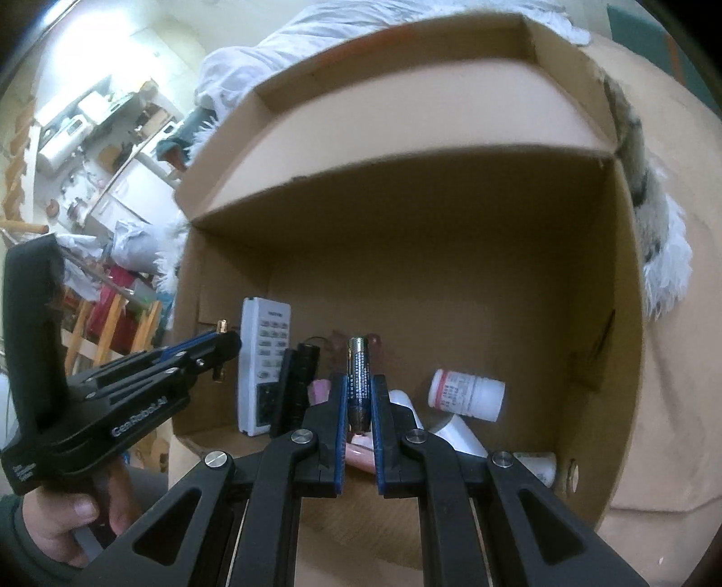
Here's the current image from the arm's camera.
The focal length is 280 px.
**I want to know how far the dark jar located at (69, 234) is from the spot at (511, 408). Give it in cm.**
The camera can't see the dark jar from here.

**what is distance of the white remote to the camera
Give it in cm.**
22.1 centimetres

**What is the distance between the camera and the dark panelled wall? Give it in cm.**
I can't find the dark panelled wall in this picture.

